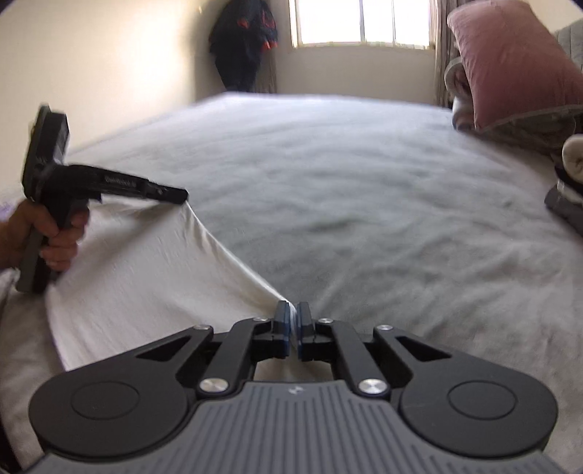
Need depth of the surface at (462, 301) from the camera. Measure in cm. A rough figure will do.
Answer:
Along the camera's viewing axis, the surface at (462, 301) is 17 cm out.
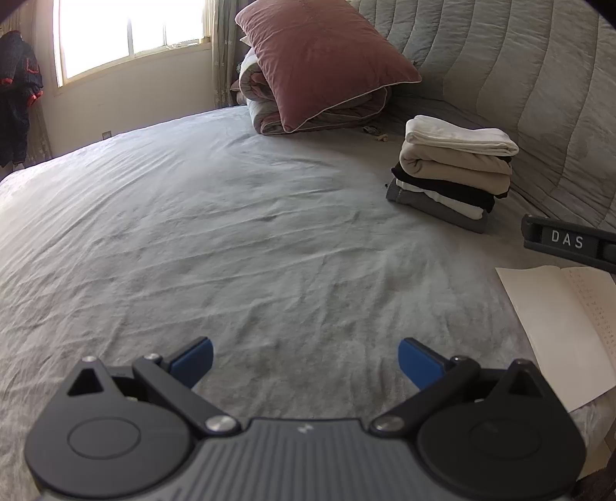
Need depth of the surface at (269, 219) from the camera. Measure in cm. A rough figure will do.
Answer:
Along the camera's viewing axis, the surface at (269, 219) is 47 cm out.
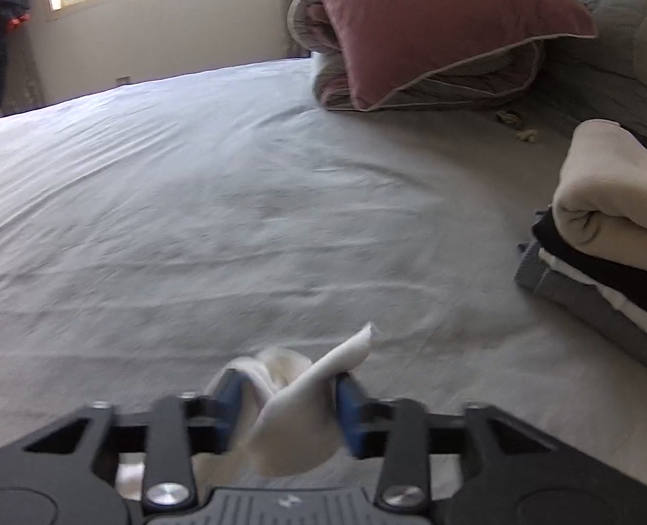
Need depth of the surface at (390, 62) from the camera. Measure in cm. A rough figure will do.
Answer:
Along the camera's viewing axis, the surface at (390, 62) is 55 cm out.
